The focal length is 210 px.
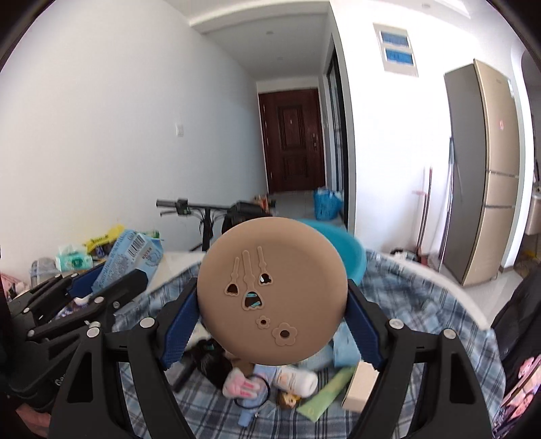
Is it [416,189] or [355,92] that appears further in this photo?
[416,189]

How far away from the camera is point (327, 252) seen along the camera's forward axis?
0.096 meters

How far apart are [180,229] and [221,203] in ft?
2.600

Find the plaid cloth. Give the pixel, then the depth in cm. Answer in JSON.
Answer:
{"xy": [423, 324], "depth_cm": 26.3}

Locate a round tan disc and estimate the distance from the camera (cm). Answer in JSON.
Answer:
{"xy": [272, 294], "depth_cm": 9.4}

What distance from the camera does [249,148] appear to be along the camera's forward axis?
3053 mm

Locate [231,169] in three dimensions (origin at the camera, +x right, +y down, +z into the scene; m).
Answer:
(-0.446, -0.670, 2.390)

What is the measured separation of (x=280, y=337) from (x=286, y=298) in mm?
21

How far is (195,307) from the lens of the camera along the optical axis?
9.8 centimetres

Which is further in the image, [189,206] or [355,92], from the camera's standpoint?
[355,92]

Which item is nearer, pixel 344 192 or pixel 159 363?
pixel 159 363

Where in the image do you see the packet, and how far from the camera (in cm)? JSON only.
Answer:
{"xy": [130, 257], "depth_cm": 13.3}

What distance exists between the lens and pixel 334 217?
280.8 centimetres

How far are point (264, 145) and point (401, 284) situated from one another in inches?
161.46

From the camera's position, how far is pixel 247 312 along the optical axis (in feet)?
0.308

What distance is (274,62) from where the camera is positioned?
2.552 metres

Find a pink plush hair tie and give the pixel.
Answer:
[240, 388]

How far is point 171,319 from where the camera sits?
0.240 ft

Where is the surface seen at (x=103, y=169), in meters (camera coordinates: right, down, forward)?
(-0.765, -0.260, 0.711)

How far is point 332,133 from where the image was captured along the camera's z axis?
2900mm
